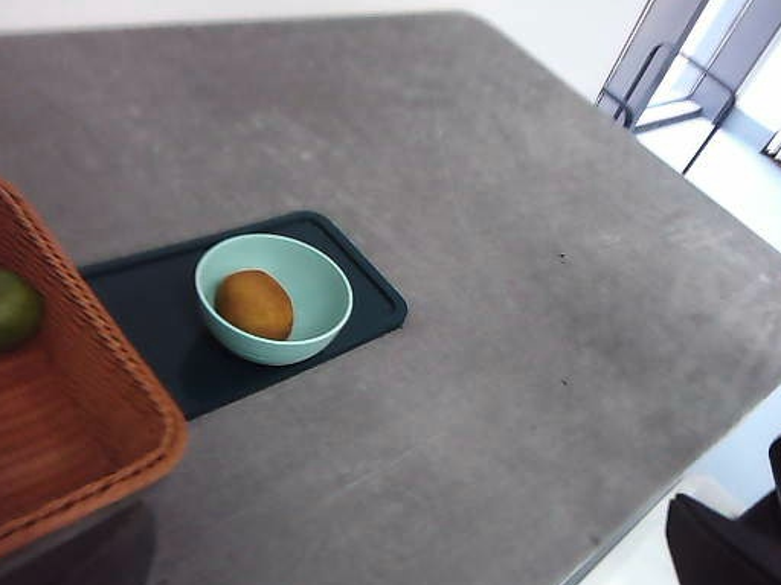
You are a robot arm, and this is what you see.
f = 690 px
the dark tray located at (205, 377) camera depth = 53.0cm.
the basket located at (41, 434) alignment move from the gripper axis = Left: 24.1cm and down: 13.7cm.
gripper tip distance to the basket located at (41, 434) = 40.6cm.
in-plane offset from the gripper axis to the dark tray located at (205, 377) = Left: 16.1cm and down: 13.3cm.
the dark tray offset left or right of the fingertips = Left: 16.1cm.
